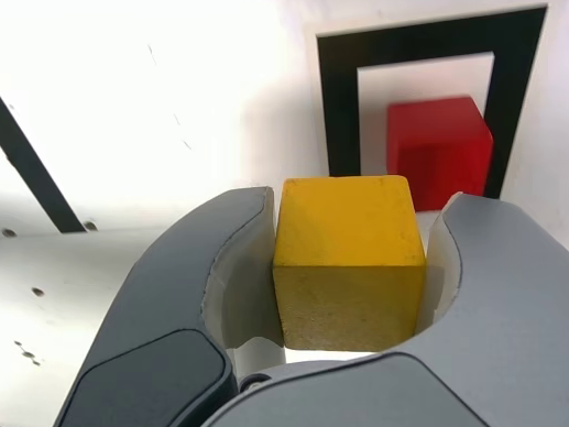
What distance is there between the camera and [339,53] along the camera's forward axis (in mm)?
204

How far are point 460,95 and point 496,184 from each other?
63 millimetres

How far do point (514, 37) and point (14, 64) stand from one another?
239mm

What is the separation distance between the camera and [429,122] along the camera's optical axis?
0.659ft

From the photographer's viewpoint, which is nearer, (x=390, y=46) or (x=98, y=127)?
(x=390, y=46)

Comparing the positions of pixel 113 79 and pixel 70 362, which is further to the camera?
pixel 70 362

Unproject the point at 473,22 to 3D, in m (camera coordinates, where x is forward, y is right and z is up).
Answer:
(0.192, 0.083, 0.083)

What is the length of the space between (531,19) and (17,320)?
432 millimetres

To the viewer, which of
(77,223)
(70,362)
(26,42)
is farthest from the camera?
(70,362)

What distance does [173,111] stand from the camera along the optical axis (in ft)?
0.749

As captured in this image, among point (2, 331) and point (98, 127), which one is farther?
point (2, 331)

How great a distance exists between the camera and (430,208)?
0.209m

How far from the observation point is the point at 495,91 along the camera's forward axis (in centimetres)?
21.2

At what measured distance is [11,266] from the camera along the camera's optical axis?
1.058 ft

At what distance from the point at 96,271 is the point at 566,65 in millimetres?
316

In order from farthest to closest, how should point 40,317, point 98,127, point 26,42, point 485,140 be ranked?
point 40,317
point 98,127
point 26,42
point 485,140

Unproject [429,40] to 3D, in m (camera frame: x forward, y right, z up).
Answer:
(0.198, 0.065, 0.078)

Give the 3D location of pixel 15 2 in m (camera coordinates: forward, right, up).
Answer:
(0.196, -0.123, 0.097)

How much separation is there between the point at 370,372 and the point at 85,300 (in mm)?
340

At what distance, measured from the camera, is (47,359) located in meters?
0.417

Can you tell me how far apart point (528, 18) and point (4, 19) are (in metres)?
0.237

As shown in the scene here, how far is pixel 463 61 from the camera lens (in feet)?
0.666

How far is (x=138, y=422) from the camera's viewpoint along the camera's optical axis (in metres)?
0.061
